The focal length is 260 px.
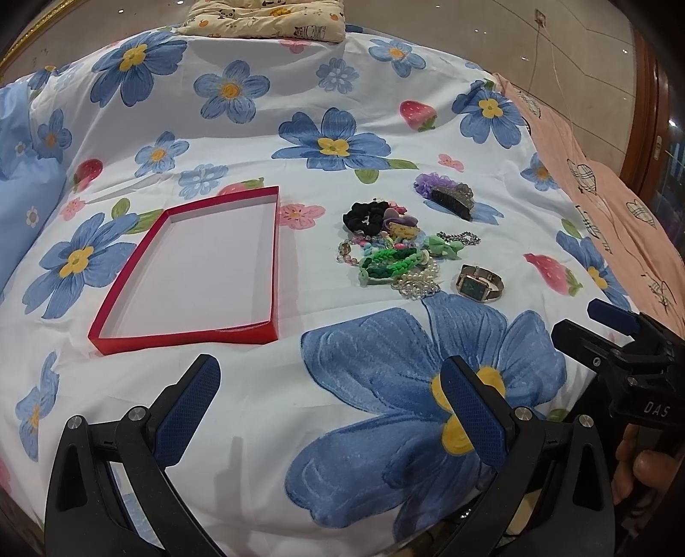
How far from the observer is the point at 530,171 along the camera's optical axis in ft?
1.735

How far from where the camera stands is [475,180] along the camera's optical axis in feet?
1.841

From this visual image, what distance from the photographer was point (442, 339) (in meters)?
0.205

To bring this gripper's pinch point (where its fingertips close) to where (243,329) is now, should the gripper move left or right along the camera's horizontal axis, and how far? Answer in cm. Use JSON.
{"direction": "left", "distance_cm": 6.8}

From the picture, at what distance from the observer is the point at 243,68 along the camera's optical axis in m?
0.454

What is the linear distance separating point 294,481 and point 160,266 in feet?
1.022

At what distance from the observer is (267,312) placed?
0.806 ft

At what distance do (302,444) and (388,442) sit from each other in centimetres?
5.7

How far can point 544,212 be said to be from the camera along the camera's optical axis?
1.558 feet

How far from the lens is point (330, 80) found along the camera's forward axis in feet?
1.771

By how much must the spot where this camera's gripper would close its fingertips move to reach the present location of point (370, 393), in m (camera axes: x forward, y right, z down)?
(0.048, 0.029, 0.046)

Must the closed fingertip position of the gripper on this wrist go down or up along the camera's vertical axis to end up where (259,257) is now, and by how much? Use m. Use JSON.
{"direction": "up", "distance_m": 0.065}

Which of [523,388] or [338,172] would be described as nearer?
[523,388]

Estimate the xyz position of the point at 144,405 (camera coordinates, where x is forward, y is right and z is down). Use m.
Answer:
(0.133, -0.127, 0.084)

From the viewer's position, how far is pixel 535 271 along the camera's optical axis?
28.7 cm

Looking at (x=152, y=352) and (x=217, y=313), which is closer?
(x=152, y=352)

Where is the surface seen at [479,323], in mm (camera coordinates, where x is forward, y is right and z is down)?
(212, 136, 38)

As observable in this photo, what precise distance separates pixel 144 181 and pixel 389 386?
609 mm

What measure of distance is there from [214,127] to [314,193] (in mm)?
340

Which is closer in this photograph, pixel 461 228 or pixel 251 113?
pixel 461 228

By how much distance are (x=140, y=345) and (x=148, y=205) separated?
0.367 meters

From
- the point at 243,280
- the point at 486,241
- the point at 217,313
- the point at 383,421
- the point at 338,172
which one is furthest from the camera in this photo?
the point at 338,172

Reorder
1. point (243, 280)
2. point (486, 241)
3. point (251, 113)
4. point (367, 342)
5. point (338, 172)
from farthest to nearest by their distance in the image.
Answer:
point (251, 113), point (338, 172), point (486, 241), point (243, 280), point (367, 342)

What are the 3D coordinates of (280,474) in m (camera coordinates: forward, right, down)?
(0.133, -0.031, 0.122)

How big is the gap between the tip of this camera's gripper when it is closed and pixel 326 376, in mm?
61

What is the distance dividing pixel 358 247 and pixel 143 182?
19.59 inches

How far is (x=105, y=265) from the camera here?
0.299 meters
